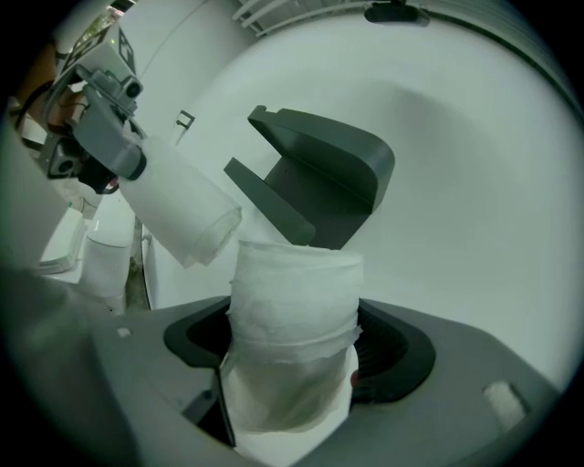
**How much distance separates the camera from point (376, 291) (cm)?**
13.0 cm

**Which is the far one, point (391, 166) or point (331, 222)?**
point (331, 222)

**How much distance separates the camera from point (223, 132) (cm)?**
34.4 cm

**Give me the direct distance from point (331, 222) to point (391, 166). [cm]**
9.5 cm

